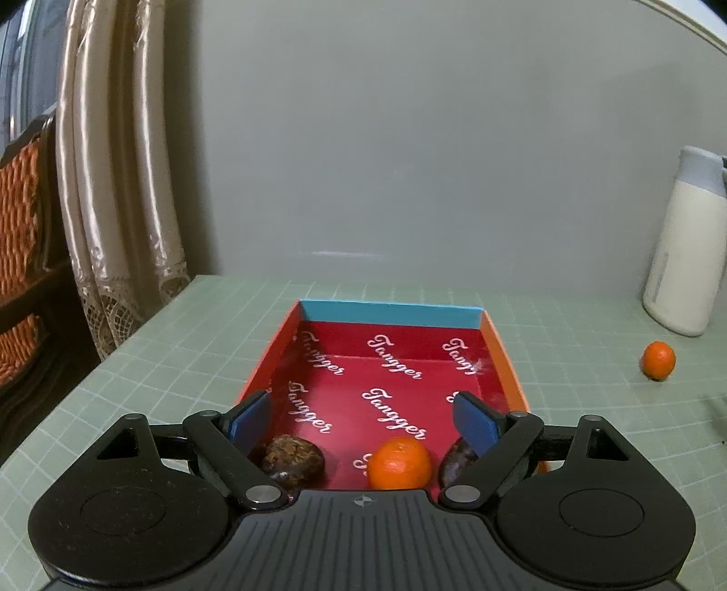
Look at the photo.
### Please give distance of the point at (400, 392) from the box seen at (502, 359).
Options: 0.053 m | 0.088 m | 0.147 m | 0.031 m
0.088 m

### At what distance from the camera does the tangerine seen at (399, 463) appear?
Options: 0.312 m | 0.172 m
0.172 m

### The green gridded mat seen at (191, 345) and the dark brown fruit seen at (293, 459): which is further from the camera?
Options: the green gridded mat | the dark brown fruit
the green gridded mat

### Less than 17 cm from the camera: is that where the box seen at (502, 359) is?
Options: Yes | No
No

